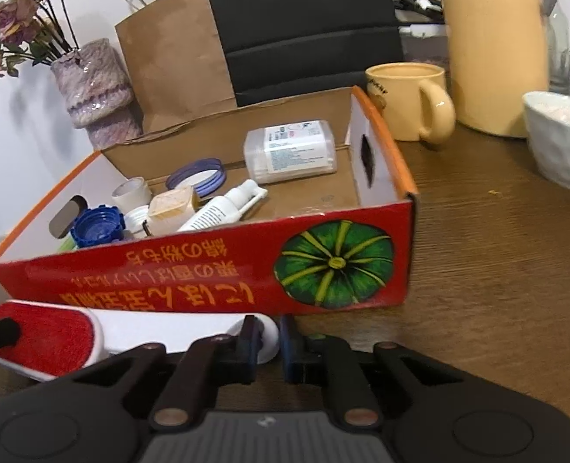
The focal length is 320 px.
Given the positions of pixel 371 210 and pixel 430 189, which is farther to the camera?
pixel 430 189

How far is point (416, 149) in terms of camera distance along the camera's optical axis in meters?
0.32

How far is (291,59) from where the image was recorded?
412 millimetres

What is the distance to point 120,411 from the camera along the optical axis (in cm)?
5.1

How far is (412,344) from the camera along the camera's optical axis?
0.15 meters

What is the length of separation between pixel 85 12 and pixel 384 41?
57.3 centimetres

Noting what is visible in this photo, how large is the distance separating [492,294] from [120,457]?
0.19m

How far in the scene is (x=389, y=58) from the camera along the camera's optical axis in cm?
39.0

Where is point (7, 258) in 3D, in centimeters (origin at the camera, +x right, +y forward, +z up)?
(-24.8, 21.0, -2.1)

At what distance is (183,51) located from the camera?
0.45 metres

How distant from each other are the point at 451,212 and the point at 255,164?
176mm

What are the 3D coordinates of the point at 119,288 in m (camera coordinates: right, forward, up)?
(-0.100, 0.177, -0.034)

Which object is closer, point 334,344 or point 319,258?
point 334,344

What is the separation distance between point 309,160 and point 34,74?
2.444ft

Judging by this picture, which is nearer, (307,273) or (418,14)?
(307,273)

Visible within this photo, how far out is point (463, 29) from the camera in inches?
10.77

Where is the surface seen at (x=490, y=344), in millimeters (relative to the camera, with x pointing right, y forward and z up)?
(108, 137, -57)

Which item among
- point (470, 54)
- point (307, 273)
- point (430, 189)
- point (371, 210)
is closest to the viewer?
point (371, 210)

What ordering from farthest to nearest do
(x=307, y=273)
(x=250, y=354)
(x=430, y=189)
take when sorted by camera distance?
(x=430, y=189) → (x=307, y=273) → (x=250, y=354)

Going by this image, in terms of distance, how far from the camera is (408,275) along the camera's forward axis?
0.512ft

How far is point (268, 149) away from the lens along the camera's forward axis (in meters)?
0.28

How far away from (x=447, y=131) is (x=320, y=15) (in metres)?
0.24

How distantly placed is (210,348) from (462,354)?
0.413 feet
